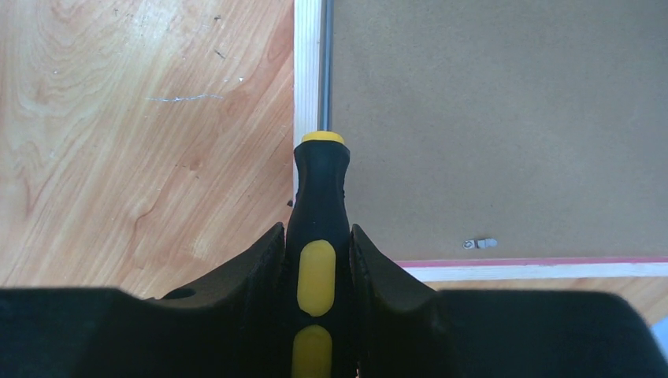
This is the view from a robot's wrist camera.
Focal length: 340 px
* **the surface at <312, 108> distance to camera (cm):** 19.4
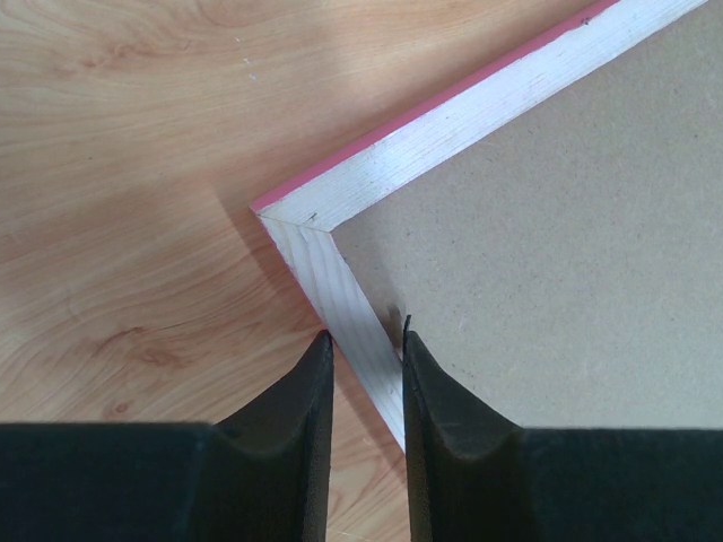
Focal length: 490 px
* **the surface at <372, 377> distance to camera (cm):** 15.4
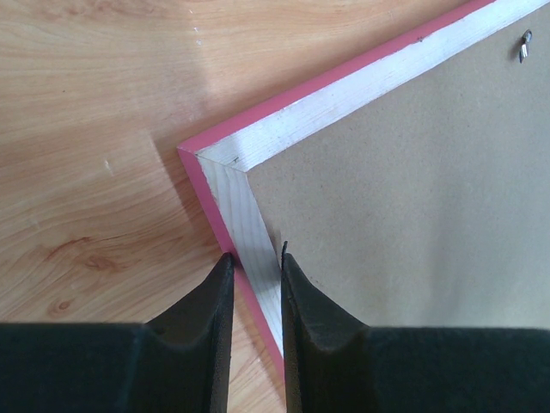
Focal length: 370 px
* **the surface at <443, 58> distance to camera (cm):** 17.8
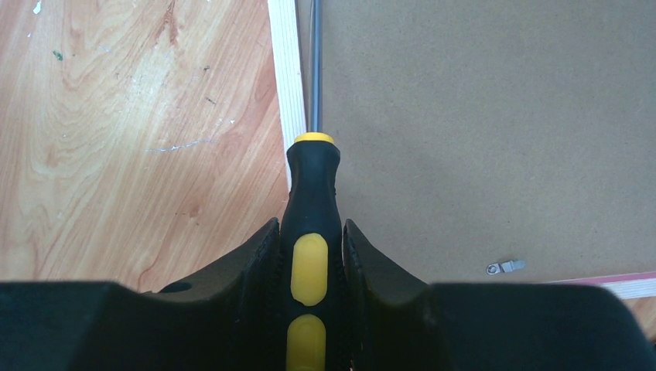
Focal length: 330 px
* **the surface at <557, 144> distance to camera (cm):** 20.8
